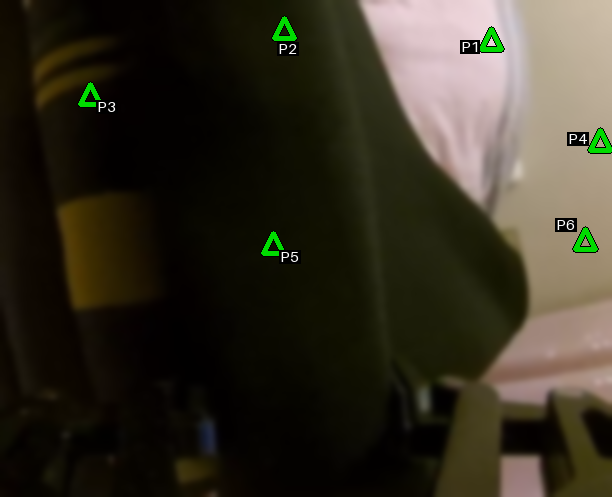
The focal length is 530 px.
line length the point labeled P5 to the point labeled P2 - 0.042 m.
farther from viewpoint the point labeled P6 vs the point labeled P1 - The point labeled P6.
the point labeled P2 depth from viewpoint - 0.098 m.
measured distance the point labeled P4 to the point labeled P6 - 0.358 m.
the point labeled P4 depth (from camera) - 1.602 m.
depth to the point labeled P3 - 0.109 m.
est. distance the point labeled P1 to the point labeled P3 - 1.309 m.
